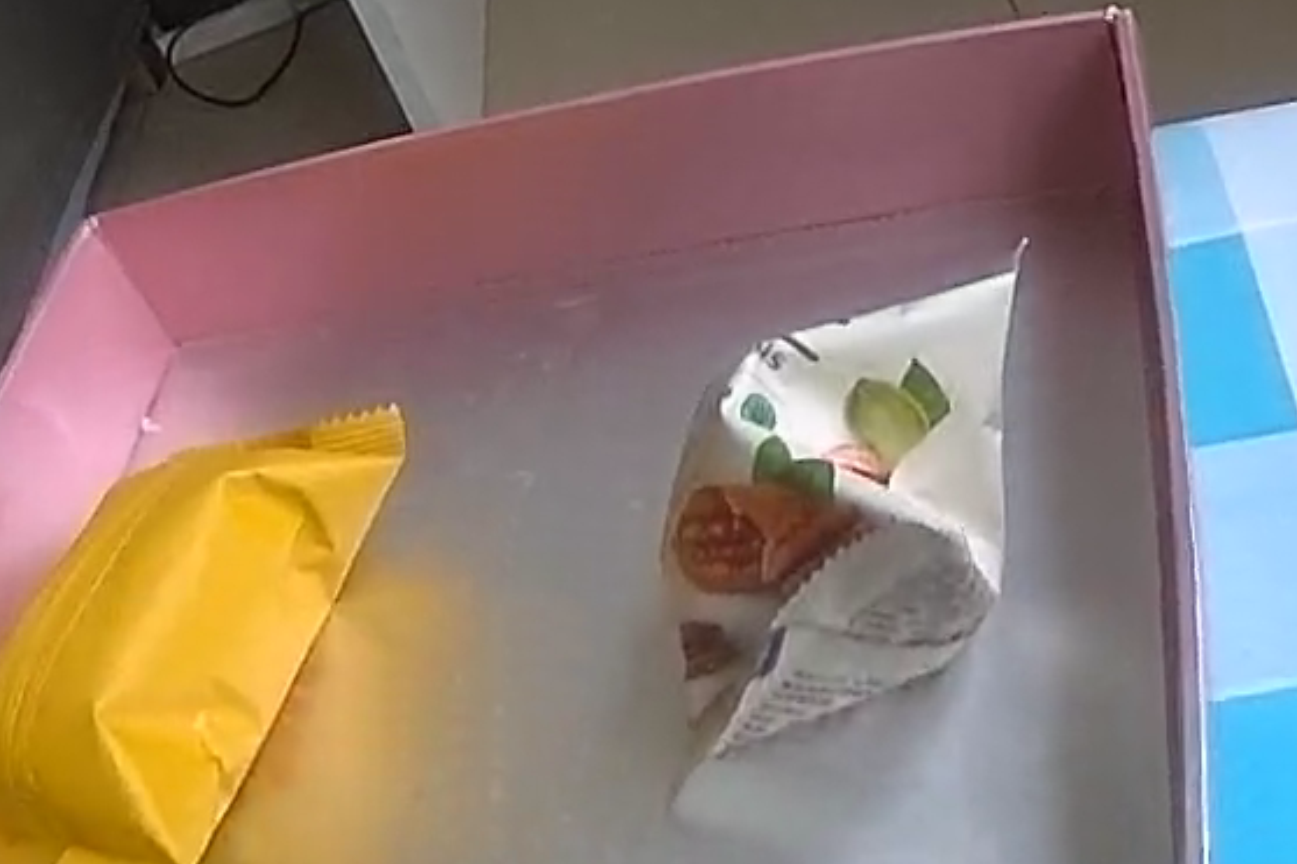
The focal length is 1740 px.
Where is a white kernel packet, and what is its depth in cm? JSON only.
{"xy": [839, 476], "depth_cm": 25.5}
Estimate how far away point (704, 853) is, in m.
0.292
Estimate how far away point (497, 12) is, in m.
1.103
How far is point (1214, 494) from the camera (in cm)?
30.7
